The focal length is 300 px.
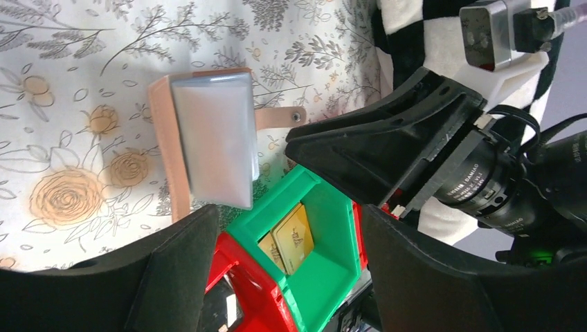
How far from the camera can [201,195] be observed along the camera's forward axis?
0.247 meters

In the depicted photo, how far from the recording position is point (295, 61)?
1.057ft

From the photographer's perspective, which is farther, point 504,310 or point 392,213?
point 392,213

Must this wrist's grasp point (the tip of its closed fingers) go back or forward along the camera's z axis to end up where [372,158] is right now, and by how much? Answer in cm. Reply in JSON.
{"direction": "forward", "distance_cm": 6.0}

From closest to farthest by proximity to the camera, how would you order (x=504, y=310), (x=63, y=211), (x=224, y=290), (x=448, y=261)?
(x=504, y=310)
(x=448, y=261)
(x=63, y=211)
(x=224, y=290)

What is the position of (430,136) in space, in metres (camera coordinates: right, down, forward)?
(0.086, -0.021, 0.187)

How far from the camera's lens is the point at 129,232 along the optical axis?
0.759 feet

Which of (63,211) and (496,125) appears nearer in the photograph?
(63,211)

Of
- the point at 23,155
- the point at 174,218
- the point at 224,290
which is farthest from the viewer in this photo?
the point at 224,290

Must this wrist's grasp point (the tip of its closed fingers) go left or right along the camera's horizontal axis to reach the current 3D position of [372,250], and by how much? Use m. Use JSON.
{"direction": "right", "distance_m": 0.035}

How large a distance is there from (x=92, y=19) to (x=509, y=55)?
0.847 feet

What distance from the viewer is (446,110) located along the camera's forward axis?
18.3cm

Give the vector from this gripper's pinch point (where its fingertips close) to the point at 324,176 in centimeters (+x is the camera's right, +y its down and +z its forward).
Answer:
(2.4, -1.4, 7.1)

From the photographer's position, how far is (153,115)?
0.209 metres

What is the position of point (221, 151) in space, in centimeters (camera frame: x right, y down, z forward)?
(-5.7, -1.4, 22.9)

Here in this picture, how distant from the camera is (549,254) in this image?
0.218m

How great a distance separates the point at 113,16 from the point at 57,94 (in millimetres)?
60

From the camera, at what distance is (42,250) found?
0.626ft

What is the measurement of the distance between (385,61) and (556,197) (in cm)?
28.9

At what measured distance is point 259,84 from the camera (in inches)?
11.51

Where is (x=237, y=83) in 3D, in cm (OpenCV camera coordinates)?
(-4.2, -6.2, 21.5)

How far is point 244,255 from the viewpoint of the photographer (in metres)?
0.263

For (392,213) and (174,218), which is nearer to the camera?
(392,213)

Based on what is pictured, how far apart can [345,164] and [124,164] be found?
0.529ft

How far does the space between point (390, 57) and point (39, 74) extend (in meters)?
0.373

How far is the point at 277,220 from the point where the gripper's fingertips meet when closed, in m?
0.148

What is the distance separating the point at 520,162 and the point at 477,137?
60mm
